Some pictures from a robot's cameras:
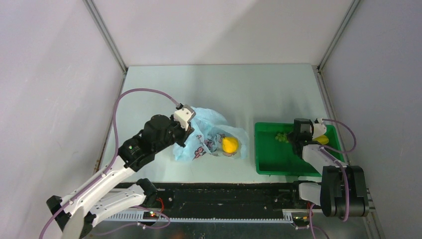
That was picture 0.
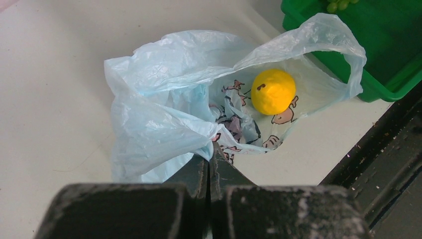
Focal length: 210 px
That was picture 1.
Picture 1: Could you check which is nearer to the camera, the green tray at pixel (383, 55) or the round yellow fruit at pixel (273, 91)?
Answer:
the round yellow fruit
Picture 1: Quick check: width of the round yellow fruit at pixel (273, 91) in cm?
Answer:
7.0 centimetres
